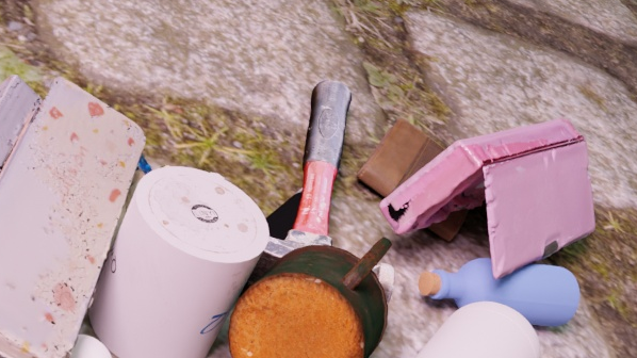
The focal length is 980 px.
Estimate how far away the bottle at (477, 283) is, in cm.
75.0
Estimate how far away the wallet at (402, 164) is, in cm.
86.7
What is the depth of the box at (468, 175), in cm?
78.4
